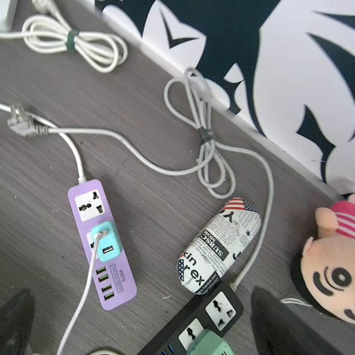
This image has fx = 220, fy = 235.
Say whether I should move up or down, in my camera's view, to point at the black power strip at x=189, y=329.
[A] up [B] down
B
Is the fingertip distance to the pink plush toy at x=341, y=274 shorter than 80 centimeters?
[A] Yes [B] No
A
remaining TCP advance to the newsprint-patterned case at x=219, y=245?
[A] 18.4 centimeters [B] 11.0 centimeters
A
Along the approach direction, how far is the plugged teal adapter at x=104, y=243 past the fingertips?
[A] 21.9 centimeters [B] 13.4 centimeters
B
